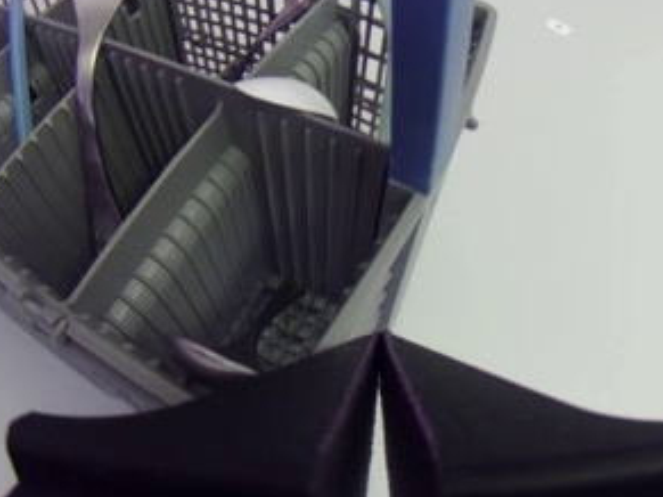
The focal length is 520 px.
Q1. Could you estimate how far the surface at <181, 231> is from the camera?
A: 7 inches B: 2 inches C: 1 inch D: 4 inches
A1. A

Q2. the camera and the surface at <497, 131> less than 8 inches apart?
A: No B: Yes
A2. A

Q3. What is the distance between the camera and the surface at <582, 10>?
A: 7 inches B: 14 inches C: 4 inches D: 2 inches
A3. B

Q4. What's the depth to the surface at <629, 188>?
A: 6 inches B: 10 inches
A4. B

